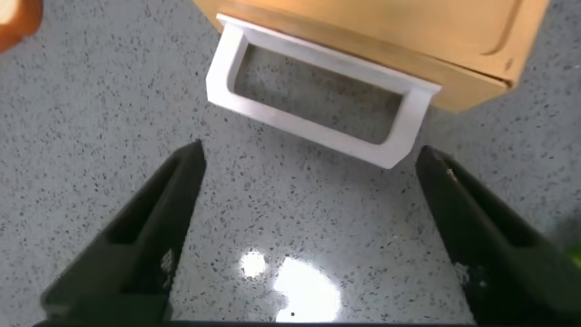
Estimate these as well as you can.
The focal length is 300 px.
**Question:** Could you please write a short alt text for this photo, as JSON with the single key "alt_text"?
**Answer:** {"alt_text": "A gripper's view of a tan drawer-like object with a white handle on a speckled grey surface"}

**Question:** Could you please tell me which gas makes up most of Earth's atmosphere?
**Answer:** Nitrogen

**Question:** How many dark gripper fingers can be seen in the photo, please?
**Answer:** Two

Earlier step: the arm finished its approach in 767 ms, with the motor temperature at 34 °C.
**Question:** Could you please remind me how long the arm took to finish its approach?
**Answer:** 767 ms

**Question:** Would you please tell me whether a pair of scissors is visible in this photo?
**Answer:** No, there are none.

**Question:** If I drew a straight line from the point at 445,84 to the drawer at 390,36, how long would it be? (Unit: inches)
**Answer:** 1.9

